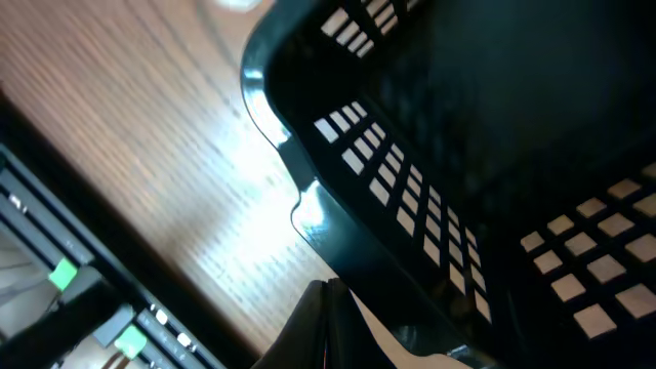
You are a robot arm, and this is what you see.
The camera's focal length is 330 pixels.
<question>Estimate the distance from the camera to the spot at 398,100. No need to be exact.</question>
<answer>15 centimetres</answer>
<question>The spot at 46,130 is how far from the camera? No need to be exact.</question>
<answer>21 centimetres</answer>
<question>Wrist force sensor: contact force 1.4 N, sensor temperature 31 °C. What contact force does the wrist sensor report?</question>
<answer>The wrist sensor reports a contact force of 1.4 N.</answer>
<question>Out of the spot at 509,59 and the spot at 166,104, which one is the farther away?</question>
<answer>the spot at 166,104</answer>
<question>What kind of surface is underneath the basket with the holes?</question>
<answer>A wood-grain surface</answer>
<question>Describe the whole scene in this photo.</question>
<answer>A shiny black plastic basket with rows of rectangular holes sits on a light brown wood-grain surface and fills much of the right side. At the lower left is a dark-edged opening with grey parts and small bright green pieces inside. A dark pointed shape, likely part of the gripper, rises from the bottom edge.</answer>
<question>How much larger is the depth of the spot at 285,216 than that of the black container at 431,175? No need to be exact.</question>
<answer>3 centimetres</answer>
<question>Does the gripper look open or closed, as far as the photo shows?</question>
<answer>It looks closed, as only a single dark pointed shape shows at the bottom edge.</answer>
